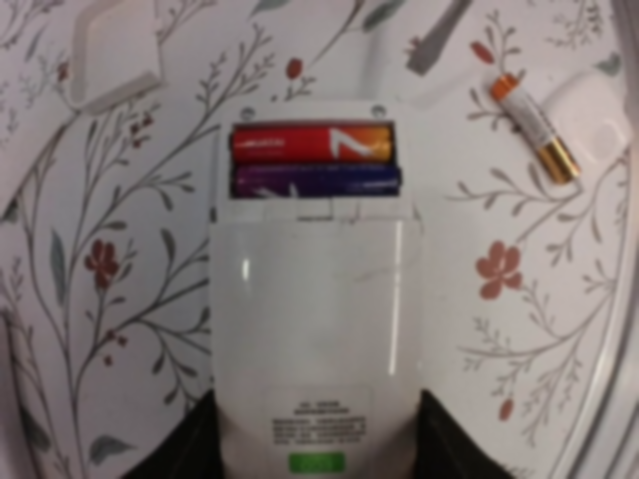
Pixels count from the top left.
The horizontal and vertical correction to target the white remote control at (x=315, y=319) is 0 cm to the left and 3 cm up.
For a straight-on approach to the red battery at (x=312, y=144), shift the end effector 0 cm to the left and 7 cm up.
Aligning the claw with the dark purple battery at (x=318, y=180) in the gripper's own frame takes 0 cm to the left and 6 cm up.
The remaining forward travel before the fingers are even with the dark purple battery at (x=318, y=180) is 2 cm.
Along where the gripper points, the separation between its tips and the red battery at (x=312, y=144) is 3 cm.
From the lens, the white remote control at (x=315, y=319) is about 8 cm away.
